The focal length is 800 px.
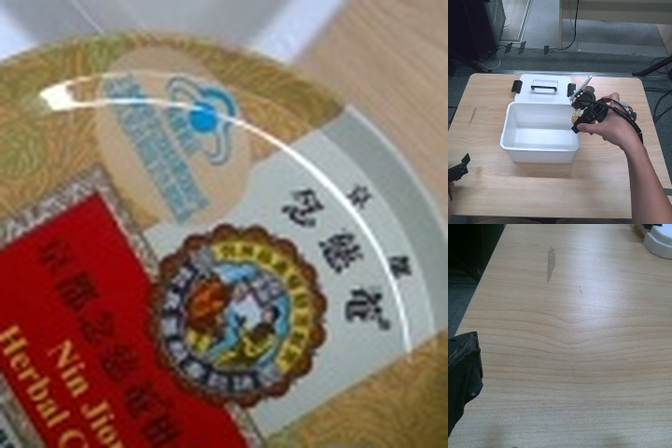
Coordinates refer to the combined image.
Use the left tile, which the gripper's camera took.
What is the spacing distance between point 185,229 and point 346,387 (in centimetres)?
2.2

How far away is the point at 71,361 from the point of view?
2.98 inches

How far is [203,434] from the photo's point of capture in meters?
0.078

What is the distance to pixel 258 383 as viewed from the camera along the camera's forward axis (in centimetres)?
7.9

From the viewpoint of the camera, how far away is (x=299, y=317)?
0.081m

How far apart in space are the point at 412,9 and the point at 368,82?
29 mm

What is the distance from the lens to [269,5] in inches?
5.72

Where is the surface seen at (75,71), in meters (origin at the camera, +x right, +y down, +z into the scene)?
(-0.015, -0.015, 0.079)

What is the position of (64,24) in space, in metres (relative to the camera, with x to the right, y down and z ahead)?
(-0.051, -0.063, 0.254)

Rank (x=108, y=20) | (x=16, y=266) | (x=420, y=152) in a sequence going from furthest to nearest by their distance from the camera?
1. (x=420, y=152)
2. (x=108, y=20)
3. (x=16, y=266)

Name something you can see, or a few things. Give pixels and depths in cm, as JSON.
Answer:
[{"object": "round gold candy tin", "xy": [145, 365], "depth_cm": 7.7}]

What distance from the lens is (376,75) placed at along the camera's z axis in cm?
28.3

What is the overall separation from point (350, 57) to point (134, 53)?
0.690 ft

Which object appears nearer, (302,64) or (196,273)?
(196,273)

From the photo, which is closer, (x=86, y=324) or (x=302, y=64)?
(x=86, y=324)

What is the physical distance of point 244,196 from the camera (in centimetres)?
8.0

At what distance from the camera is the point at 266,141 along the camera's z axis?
8.1cm
